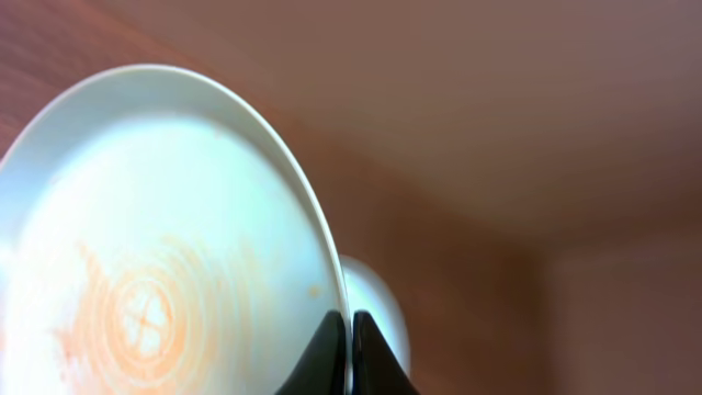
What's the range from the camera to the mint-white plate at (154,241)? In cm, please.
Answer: ~11.7 cm.
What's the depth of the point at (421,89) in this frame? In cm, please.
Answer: ~35.6 cm.
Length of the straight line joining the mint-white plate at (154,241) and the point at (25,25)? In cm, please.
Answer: ~29.6 cm.
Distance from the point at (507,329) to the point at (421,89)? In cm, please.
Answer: ~47.4 cm.
